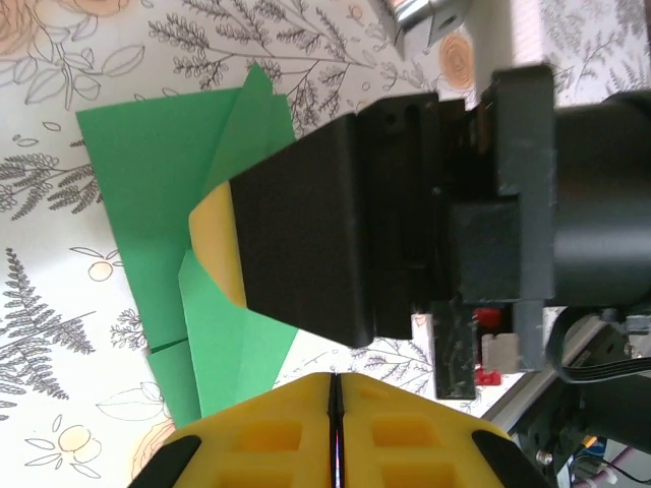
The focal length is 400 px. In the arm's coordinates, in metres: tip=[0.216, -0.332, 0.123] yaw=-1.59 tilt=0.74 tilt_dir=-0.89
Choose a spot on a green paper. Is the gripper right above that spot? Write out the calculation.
Green paper: pixel (170, 363)
Spot straight below the gripper: (208, 324)
Gap right in the image ≈ -0.015 m
Gap up in the image ≈ -0.016 m
Image right, in the arm's axes = (cos(yaw), sin(yaw)) = (cos(-1.59), sin(-1.59)) = (-0.019, -1.000)
Image up, in the arm's axes = (-sin(yaw), cos(yaw)) = (1.000, -0.019)
Move = gap right × image right + gap up × image up = -0.015 × (-0.019, -1.000) + (-0.016) × (1.000, -0.019) = (-0.016, 0.015) m
New position = tip + move = (0.216, -0.332) + (-0.016, 0.015) = (0.200, -0.317) m
Distance to move = √((-0.016)² + 0.015²) = 0.022 m
Lined up (within 0.02 m)? 0.022 ≥ 0.02, so no
